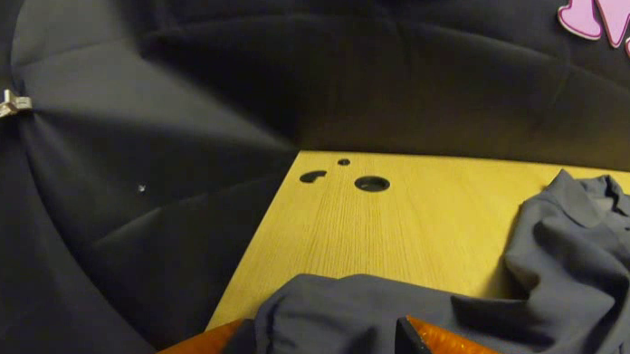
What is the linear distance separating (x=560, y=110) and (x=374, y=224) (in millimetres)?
437

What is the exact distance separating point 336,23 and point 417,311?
40.1cm

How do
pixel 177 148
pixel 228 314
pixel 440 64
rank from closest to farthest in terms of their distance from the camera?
pixel 228 314
pixel 440 64
pixel 177 148

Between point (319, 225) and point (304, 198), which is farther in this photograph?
point (304, 198)

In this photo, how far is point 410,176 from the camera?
0.442 metres

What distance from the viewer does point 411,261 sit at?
0.278 metres

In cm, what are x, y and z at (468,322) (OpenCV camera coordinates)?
(12.2, 13.0, 18.0)

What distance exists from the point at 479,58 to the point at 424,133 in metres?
0.180

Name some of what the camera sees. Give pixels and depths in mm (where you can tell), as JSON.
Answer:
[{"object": "light wooden tabletop", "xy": [360, 243], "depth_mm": 311}, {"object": "grey collared button shirt", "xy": [587, 279]}, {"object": "grey fabric sleeve", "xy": [334, 332], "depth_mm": 178}]

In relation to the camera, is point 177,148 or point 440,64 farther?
point 177,148

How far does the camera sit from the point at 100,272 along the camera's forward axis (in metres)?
0.363

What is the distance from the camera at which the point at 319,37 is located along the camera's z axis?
0.372 meters

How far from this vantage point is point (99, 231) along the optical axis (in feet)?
1.221

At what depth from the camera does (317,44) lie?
0.381m

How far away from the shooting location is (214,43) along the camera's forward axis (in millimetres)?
381

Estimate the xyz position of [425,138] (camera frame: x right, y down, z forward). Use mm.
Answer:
(196, -79, 484)

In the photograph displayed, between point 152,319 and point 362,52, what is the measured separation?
0.553m

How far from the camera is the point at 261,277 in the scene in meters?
0.271
